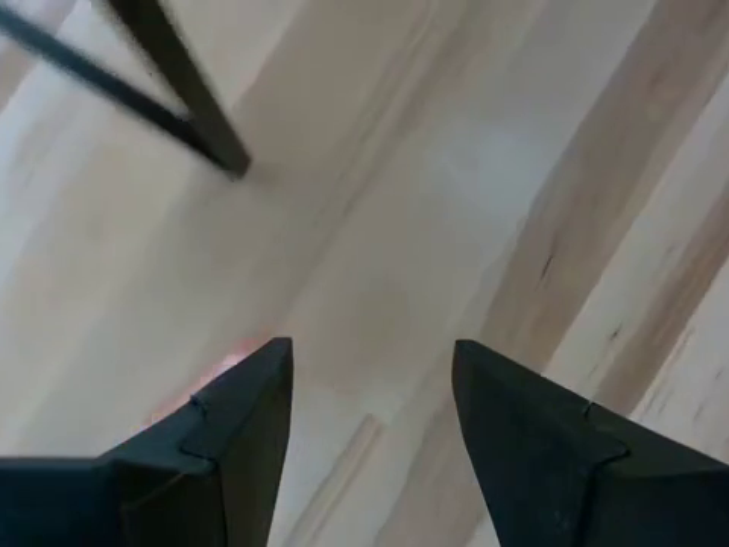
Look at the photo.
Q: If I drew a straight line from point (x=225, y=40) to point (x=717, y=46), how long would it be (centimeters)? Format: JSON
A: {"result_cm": 22.1}
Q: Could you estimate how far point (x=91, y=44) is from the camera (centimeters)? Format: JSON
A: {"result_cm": 20.8}
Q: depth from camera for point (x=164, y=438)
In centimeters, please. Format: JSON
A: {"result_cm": 6.1}
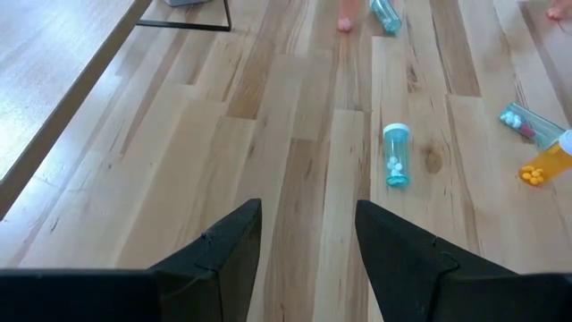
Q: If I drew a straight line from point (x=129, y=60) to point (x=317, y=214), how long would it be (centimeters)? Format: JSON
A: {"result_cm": 33.4}
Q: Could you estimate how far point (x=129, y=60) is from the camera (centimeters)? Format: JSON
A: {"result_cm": 39.6}
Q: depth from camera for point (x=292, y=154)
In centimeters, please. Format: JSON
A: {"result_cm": 31.0}
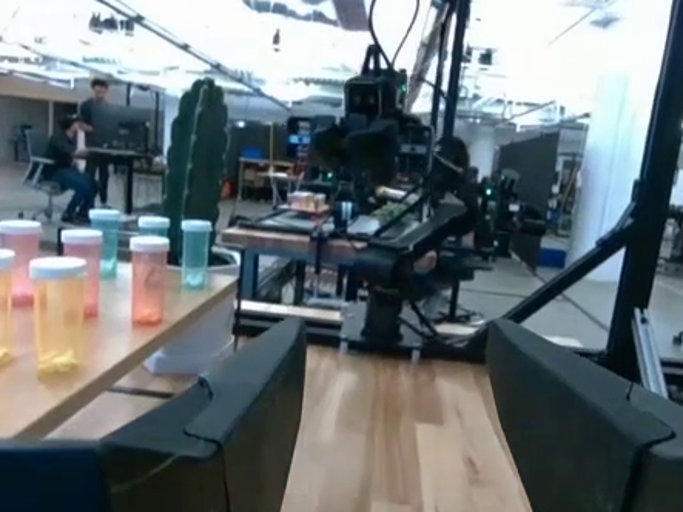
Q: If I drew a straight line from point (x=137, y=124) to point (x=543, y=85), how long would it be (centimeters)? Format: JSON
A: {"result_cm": 394.0}
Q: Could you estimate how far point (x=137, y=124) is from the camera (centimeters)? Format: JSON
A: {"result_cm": 498.3}
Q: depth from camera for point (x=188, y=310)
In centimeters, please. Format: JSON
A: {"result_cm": 40.9}
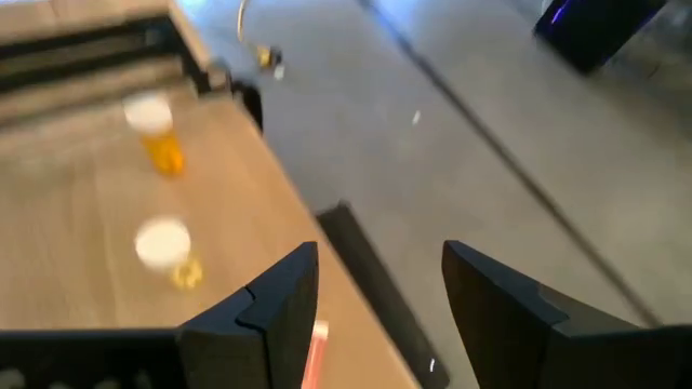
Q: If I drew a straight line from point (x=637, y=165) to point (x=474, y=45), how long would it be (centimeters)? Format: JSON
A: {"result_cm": 114.0}
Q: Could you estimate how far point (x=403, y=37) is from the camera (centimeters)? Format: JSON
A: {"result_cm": 207.0}
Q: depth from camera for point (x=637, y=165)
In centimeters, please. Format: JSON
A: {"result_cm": 190.8}
